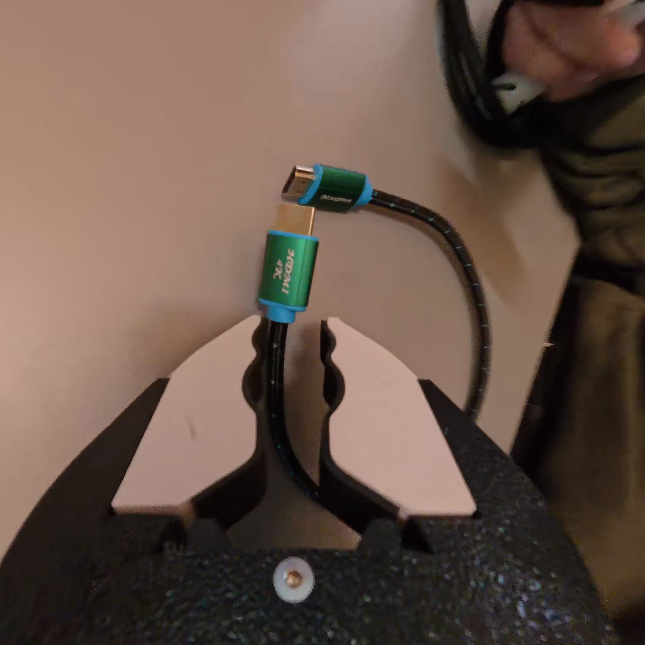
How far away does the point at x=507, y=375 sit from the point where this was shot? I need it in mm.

254 millimeters

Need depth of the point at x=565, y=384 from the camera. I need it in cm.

30.2 centimeters

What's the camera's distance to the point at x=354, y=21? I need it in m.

0.183 meters

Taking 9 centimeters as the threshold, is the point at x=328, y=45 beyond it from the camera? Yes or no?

Yes

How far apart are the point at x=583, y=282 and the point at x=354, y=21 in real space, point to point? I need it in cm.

30.7 centimeters

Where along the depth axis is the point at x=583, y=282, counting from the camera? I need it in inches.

13.7 inches

